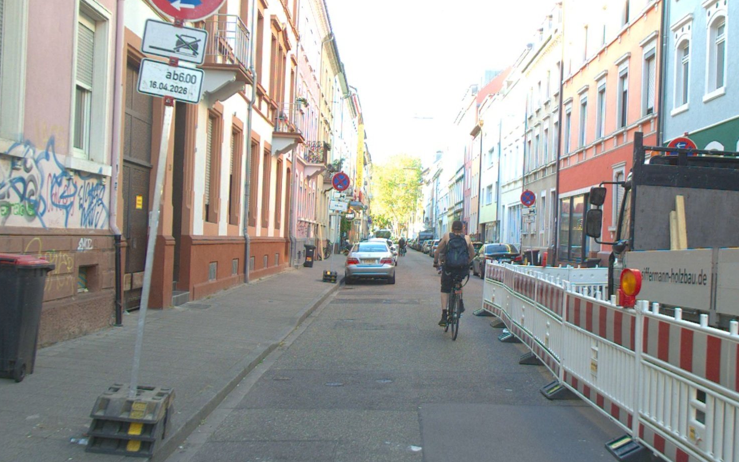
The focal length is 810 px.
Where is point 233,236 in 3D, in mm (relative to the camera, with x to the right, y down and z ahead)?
(-3362, 124, 20249)

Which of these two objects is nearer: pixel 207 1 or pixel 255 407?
pixel 207 1

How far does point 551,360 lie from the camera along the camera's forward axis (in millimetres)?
8966

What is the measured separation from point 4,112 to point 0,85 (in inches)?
12.1

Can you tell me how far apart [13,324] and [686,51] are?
20.6 metres

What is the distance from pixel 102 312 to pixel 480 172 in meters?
59.7

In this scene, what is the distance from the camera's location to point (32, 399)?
6.52 m

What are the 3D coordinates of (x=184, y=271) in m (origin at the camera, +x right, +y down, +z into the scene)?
(-3.57, 0.75, 15.81)

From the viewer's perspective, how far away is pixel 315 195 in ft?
139

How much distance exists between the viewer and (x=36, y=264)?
7303mm

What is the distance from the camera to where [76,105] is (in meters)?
9.94

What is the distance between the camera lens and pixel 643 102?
2575cm

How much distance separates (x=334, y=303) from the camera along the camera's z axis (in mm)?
19032

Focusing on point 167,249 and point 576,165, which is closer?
point 167,249

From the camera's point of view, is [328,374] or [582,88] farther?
[582,88]

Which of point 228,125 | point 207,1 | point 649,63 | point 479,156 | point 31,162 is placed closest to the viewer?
point 207,1

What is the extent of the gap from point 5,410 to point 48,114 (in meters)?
4.03

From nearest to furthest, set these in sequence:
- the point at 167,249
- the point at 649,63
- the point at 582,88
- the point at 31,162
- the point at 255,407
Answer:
the point at 255,407
the point at 31,162
the point at 167,249
the point at 649,63
the point at 582,88

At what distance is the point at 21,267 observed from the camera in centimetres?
712

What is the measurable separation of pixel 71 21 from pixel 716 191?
773 centimetres

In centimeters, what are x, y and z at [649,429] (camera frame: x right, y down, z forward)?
(202, 137, 572)

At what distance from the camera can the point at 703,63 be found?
20737 mm

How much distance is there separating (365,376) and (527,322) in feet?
10.3
